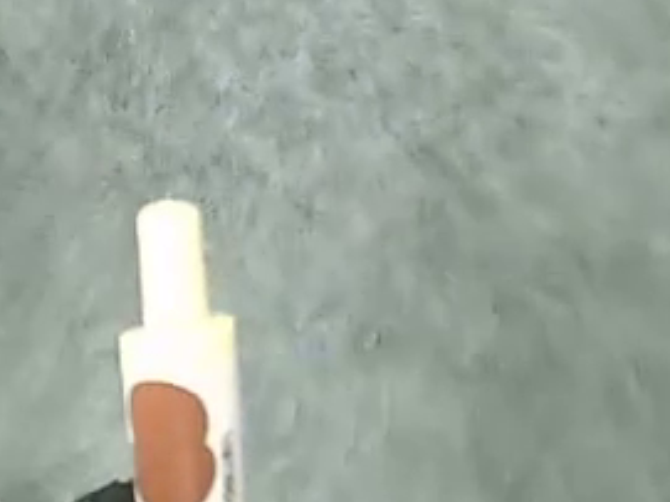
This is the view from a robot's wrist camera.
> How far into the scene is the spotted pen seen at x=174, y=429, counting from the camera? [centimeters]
11.8
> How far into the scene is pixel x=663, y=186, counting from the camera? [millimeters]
294
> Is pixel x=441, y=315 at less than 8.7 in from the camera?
No
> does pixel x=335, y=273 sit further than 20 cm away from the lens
Yes
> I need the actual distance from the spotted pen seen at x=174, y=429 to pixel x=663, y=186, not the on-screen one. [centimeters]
20.5
